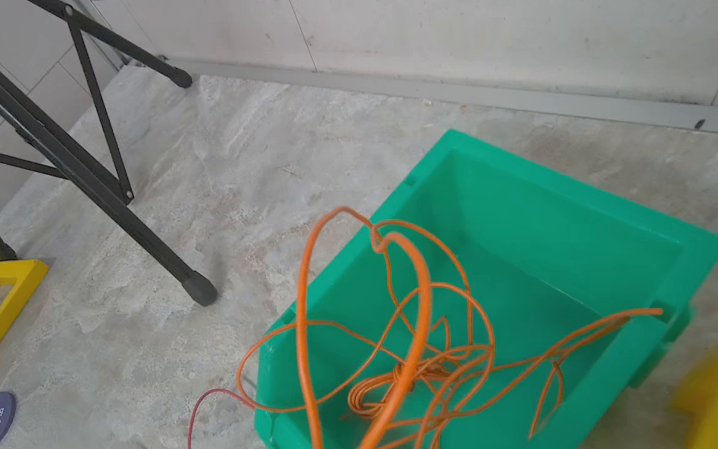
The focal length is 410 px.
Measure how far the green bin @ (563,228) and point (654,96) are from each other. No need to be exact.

168mm

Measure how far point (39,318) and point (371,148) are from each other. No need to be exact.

372mm

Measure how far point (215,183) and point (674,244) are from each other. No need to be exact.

360mm

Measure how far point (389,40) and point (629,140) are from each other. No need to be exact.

208mm

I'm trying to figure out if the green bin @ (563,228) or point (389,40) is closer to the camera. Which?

the green bin @ (563,228)

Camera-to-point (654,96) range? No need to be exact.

315mm

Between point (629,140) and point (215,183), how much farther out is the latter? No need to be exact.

121mm

